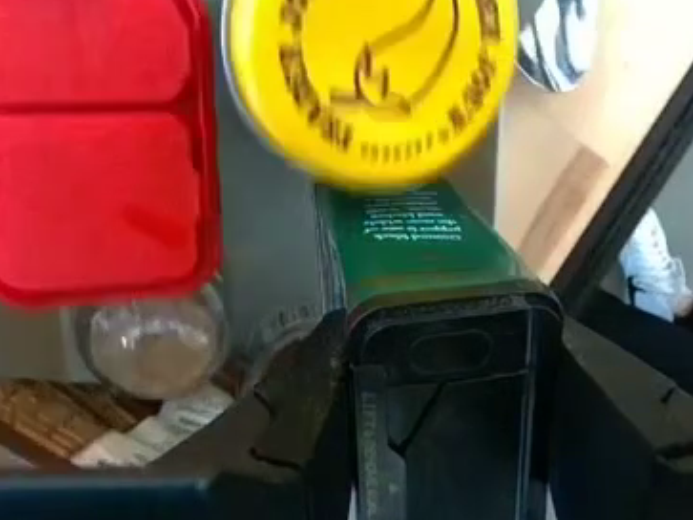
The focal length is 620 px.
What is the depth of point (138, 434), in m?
0.151
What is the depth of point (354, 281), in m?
0.094
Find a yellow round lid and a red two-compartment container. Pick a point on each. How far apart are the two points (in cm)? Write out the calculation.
Yellow round lid: pixel (369, 21), depth ≈ 9.7 cm
Red two-compartment container: pixel (73, 50), depth ≈ 11.1 cm
Gap in the image plane ≈ 5.4 cm
Depth gap = 11.1 − 9.7 = 1.4 cm
Distance = √(gap in the image plane² + depth gap²) = √(5.4² + 1.4²) = 5.6 cm
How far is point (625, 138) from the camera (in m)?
0.242
